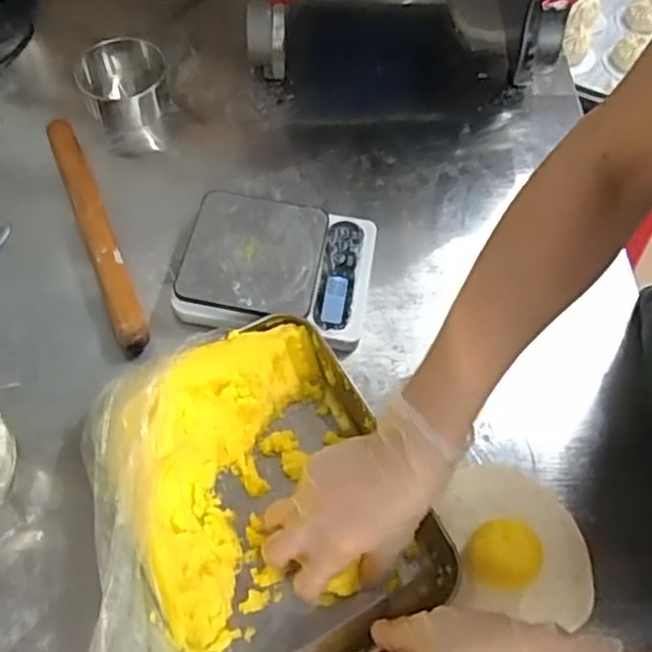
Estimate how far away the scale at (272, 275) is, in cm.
63.9
